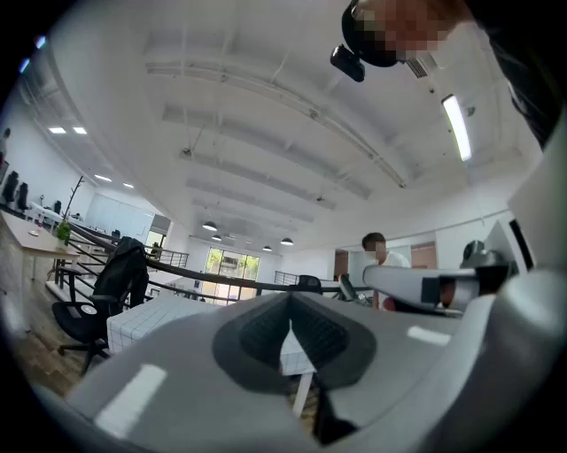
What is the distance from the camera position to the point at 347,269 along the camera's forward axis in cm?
486.5

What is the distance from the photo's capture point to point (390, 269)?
0.099 meters

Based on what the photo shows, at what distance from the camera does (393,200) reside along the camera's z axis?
2.801 meters

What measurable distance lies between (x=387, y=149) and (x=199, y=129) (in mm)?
3698

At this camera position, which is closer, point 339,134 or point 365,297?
point 365,297

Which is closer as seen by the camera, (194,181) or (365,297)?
(365,297)

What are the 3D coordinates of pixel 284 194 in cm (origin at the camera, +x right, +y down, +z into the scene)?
(-6.8, -103.3, 420.8)

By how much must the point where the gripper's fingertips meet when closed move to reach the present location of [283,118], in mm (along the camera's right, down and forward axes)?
(-76, -1920, 1818)

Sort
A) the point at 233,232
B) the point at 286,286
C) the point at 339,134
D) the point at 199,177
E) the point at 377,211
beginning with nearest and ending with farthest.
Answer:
the point at 286,286
the point at 339,134
the point at 377,211
the point at 199,177
the point at 233,232

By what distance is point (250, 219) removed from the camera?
5.563 metres

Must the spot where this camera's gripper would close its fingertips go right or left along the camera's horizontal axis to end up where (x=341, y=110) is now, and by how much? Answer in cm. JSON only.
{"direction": "right", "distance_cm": 80.1}

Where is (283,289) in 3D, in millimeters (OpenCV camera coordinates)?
(-47, 762, 1508)

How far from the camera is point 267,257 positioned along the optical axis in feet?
22.823

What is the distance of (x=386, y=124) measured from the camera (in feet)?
5.115

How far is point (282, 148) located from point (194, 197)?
4.022 metres

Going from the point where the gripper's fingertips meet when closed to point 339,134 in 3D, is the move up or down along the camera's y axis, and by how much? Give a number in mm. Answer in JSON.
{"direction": "up", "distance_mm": 1566}

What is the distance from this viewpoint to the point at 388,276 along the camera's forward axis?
3.86 inches

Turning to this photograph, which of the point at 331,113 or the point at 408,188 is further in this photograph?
the point at 408,188

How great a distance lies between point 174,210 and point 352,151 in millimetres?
5549

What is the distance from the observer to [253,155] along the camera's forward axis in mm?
2916

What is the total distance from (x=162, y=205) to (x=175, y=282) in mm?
4244

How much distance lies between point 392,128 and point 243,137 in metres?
2.734

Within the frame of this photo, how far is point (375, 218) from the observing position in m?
3.166

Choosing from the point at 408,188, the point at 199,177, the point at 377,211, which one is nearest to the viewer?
the point at 408,188

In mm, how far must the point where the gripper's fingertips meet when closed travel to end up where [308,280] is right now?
1546

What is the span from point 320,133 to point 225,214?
192.37 inches

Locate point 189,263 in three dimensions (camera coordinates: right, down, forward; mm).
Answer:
(-4755, 1803, 5533)
